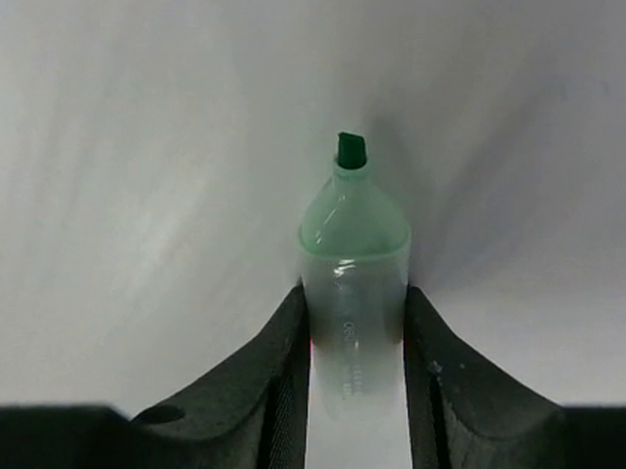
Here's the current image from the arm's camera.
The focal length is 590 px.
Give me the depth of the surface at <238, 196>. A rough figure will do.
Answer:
Around 124 millimetres.
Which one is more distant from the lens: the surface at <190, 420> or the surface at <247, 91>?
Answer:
The surface at <247, 91> is farther.
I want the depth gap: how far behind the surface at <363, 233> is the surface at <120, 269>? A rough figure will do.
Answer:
Roughly 29 millimetres farther from the camera.
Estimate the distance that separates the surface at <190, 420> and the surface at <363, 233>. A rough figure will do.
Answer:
Approximately 54 millimetres.
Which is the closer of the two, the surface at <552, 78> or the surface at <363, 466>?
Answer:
Looks like the surface at <552, 78>.
